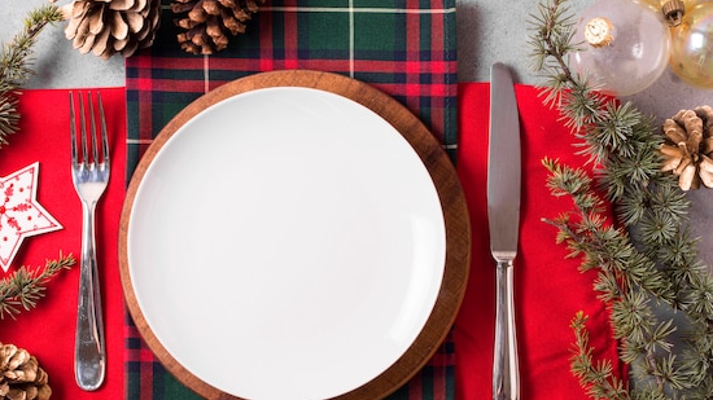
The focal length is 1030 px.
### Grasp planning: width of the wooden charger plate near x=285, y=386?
roughly 23.4 cm

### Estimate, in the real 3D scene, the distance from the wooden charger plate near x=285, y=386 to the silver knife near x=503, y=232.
roughly 18.0 cm

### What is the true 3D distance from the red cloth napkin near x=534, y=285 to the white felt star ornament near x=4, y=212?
roughly 36.8 cm

